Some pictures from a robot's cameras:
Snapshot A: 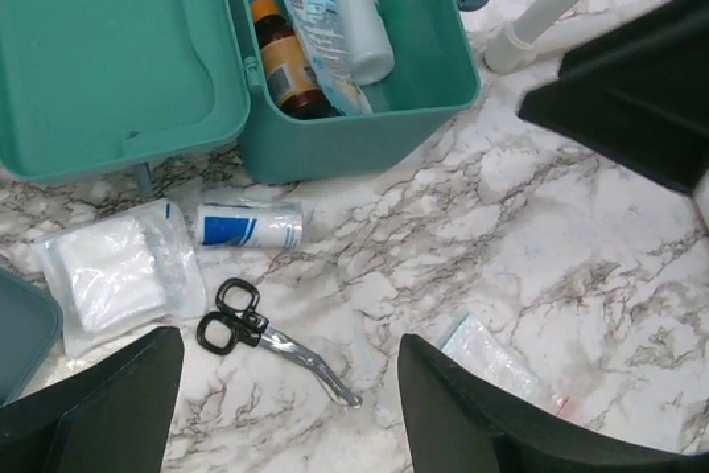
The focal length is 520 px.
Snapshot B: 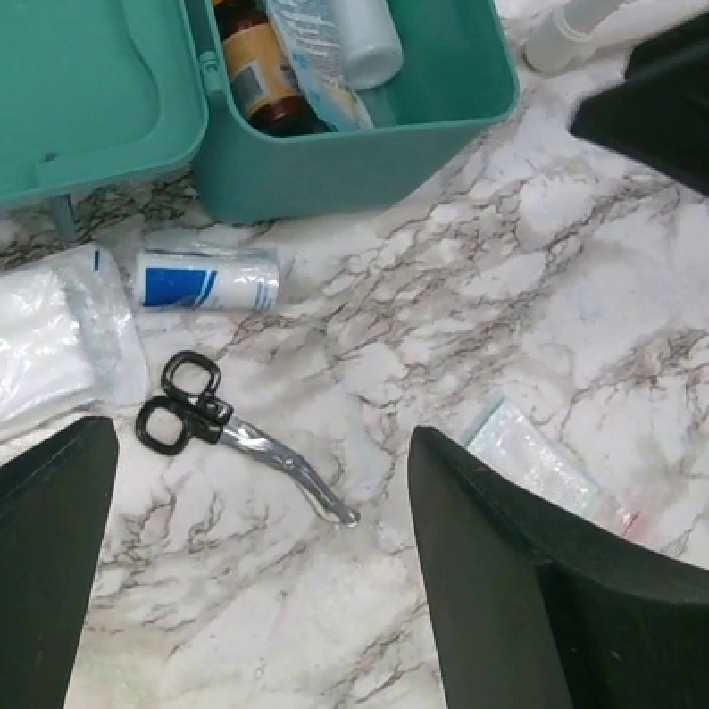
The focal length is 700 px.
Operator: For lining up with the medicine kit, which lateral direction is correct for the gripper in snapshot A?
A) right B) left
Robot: B) left
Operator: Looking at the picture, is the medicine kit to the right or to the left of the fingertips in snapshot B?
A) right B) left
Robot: B) left
